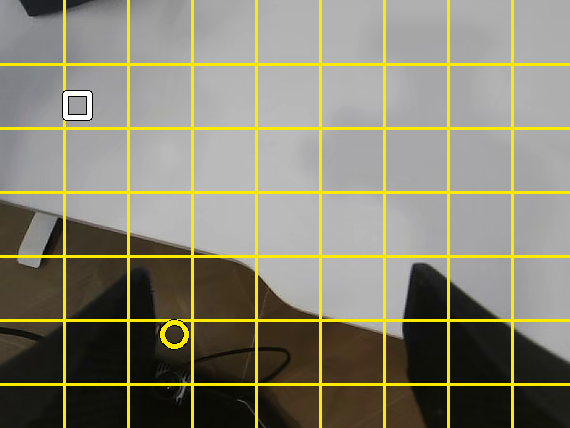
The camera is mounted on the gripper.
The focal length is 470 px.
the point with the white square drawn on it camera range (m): 0.442
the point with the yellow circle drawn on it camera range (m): 1.179
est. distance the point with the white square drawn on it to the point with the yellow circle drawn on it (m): 0.841
